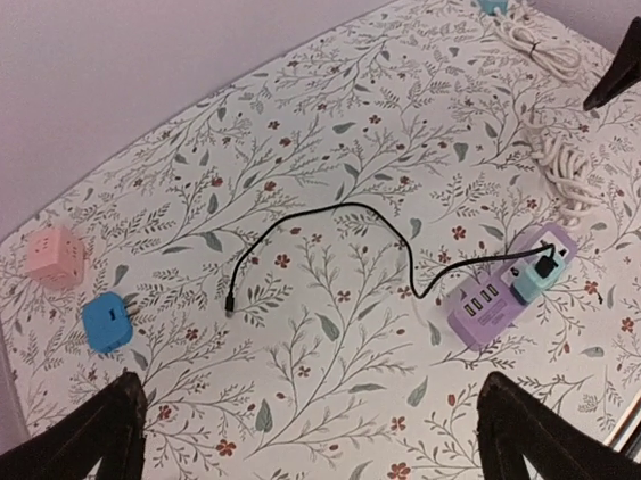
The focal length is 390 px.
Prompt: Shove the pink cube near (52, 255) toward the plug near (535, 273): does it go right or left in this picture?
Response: right

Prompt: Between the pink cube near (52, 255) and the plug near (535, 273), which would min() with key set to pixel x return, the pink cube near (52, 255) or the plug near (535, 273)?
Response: the pink cube

